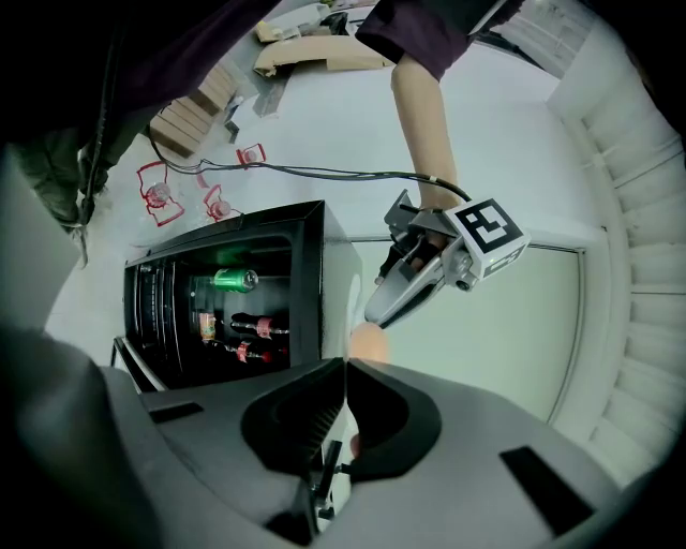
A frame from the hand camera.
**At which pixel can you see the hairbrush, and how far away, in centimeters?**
Can't see any hairbrush.

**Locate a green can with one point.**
column 234, row 280

